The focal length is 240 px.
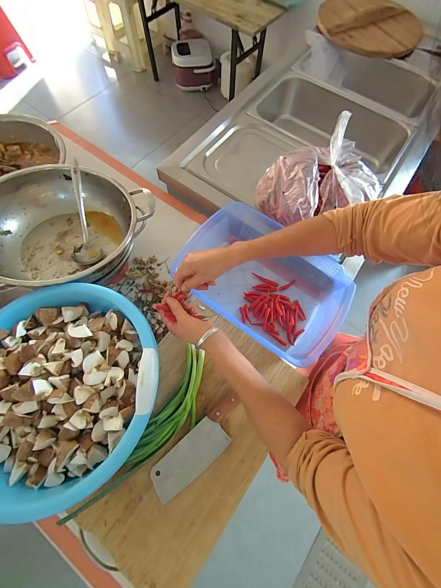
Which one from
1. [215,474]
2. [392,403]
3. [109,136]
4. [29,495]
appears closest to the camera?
[392,403]

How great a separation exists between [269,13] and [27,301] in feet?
5.89

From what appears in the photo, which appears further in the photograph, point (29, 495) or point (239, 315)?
point (239, 315)

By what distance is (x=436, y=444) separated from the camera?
167mm

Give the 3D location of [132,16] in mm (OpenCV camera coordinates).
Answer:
(-561, -1767, 1496)

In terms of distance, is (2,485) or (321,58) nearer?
(2,485)

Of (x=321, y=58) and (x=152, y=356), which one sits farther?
(x=321, y=58)

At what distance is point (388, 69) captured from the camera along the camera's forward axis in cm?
92.1

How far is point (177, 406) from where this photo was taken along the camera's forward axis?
49.8cm

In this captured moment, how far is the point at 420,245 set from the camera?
11.35 inches

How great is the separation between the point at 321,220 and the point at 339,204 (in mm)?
226

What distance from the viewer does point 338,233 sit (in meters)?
0.37

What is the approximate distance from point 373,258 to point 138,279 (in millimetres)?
529

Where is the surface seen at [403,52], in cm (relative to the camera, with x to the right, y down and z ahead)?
(70.7, -93.0, 90.6)

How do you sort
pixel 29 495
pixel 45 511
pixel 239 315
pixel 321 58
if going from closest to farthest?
pixel 45 511 → pixel 29 495 → pixel 239 315 → pixel 321 58

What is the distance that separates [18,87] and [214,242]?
210.2 centimetres

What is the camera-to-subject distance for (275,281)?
654 millimetres

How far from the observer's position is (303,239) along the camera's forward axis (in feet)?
1.27

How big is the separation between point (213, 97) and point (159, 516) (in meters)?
2.39

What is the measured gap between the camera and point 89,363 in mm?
393

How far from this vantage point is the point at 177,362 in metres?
0.54

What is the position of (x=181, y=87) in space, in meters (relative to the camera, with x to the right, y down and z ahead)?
(-0.296, -1.580, 1.800)

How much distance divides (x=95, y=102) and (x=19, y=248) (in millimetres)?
1741
